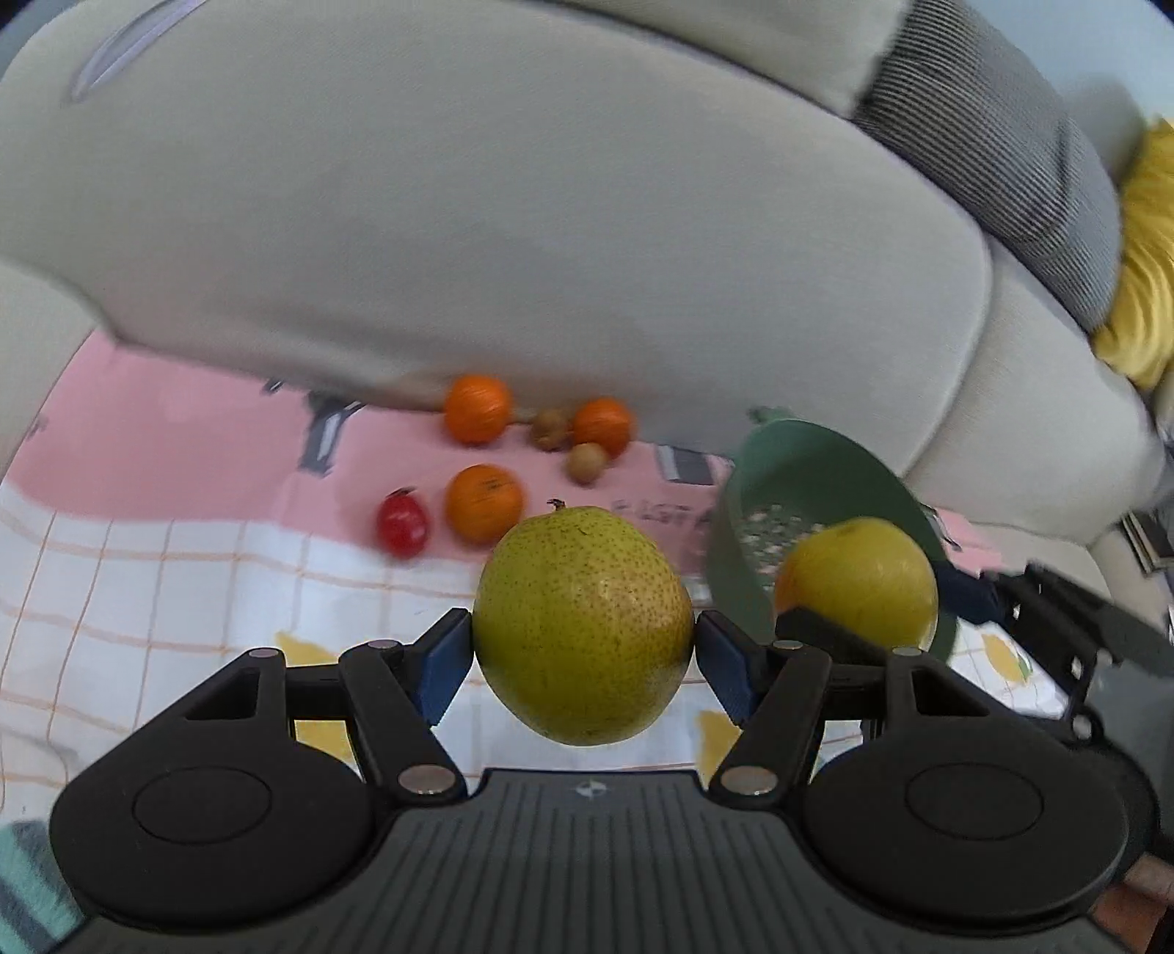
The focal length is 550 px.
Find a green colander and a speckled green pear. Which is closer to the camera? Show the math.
Green colander: pixel (815, 500), depth ≈ 38.6 cm
Speckled green pear: pixel (582, 624), depth ≈ 11.5 cm
Comparison: 11.5 < 38.6
Closer to the camera: speckled green pear
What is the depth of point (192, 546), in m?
0.218
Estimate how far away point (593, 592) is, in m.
0.117
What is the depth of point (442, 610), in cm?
26.8
